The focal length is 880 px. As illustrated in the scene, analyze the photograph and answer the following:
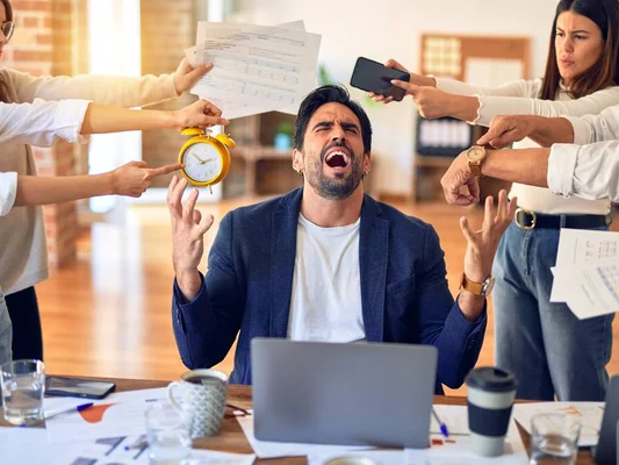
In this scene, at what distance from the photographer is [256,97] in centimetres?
232

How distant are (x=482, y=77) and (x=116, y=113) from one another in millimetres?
5722

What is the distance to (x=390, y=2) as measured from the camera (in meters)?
7.64

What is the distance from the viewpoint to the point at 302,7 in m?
7.67

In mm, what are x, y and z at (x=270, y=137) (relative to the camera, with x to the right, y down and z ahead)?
(-362, -868, 8054)

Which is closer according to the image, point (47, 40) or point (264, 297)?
point (264, 297)

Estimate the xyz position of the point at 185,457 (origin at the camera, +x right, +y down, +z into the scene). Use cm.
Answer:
(-21, 38, 148)

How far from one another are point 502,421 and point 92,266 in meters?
4.28

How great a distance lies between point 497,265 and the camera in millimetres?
2694

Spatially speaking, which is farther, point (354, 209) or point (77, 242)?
point (77, 242)

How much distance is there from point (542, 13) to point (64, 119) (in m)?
6.03

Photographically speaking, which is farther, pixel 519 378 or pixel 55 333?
pixel 55 333

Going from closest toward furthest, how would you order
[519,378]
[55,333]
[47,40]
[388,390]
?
[388,390]
[519,378]
[55,333]
[47,40]

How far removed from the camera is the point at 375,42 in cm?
770

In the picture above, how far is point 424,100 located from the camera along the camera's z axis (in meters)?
2.41

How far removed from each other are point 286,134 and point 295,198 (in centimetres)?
566

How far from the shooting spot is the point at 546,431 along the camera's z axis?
1.46 metres

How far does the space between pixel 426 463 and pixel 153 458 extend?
1.51 ft

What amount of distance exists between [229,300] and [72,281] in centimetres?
319

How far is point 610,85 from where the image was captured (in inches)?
98.6

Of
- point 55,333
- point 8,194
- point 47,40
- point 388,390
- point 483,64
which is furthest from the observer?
point 483,64

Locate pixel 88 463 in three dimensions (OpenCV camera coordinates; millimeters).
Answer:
(-374, 391, 1494)

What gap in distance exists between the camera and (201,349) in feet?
6.86
